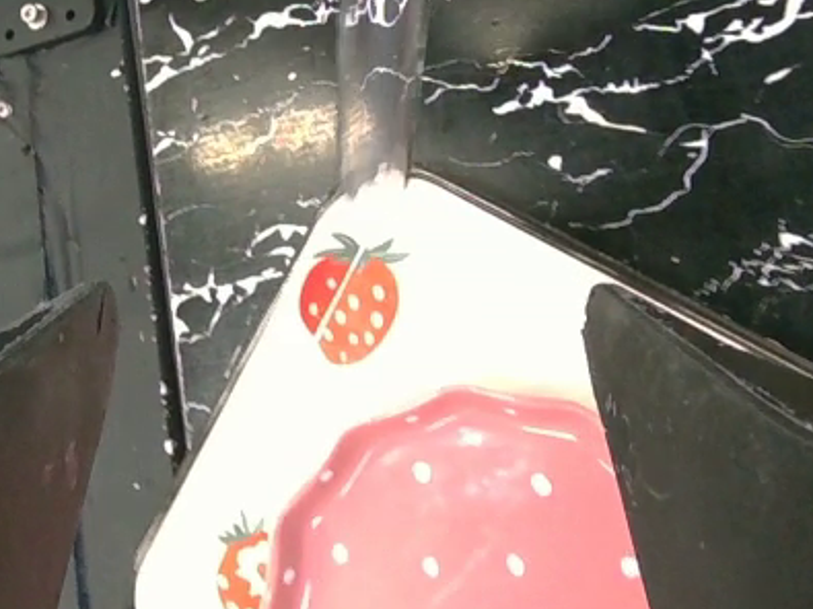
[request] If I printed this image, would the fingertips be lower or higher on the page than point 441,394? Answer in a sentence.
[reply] In the image, the fingertips appear higher than point 441,394.
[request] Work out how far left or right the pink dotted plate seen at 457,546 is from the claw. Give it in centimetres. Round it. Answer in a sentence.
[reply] The left/right displacement of the pink dotted plate seen at 457,546 relative to the tool tip is 4 centimetres right.
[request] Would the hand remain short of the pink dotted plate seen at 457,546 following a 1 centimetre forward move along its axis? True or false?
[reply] true
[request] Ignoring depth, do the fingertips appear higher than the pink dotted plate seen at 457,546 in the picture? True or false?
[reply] True.
